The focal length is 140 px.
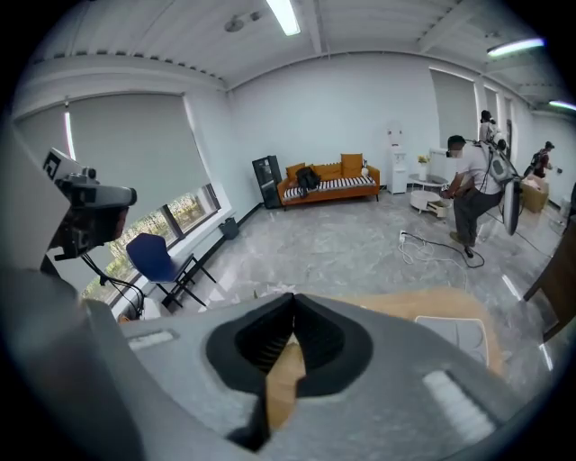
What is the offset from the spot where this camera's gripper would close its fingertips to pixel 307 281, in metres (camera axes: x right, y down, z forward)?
(0.154, 0.428, 1.044)

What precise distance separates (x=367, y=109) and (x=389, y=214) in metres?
2.001

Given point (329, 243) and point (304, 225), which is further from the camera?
point (304, 225)

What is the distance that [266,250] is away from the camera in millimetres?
1699

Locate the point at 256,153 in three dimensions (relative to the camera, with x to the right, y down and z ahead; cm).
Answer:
(-77.4, -164.5, 277.8)

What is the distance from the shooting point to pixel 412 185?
2.269 m

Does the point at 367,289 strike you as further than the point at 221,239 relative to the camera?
No

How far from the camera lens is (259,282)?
127.2 centimetres

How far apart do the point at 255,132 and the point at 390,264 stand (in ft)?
10.664

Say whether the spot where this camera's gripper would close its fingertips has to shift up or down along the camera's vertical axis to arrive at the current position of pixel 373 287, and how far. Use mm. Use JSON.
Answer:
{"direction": "down", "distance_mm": 421}

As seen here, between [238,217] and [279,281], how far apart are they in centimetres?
181.1

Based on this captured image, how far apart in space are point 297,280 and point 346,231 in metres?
0.883

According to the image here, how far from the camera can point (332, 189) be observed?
2166mm

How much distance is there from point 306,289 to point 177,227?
1.937m

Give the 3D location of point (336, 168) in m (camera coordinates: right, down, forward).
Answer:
(0.877, -1.126, 2.440)

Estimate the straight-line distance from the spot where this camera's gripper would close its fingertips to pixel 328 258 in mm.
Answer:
1304

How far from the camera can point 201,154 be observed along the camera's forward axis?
1.963 m

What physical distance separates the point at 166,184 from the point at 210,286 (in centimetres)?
146.8

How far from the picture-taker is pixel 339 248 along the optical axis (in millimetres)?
1411

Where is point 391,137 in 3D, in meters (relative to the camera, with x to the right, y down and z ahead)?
(1.798, -1.596, 1.824)

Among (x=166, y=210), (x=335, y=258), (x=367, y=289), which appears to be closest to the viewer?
(x=367, y=289)

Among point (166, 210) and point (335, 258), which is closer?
point (335, 258)

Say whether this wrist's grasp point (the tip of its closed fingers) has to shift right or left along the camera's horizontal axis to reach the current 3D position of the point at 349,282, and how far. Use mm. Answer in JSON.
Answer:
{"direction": "right", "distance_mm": 493}

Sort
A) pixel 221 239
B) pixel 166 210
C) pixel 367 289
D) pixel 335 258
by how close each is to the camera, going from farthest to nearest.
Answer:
pixel 221 239, pixel 166 210, pixel 335 258, pixel 367 289

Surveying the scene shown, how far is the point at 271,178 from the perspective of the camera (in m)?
2.650

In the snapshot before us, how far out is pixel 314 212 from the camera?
229.9cm

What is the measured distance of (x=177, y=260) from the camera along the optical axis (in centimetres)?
113.0
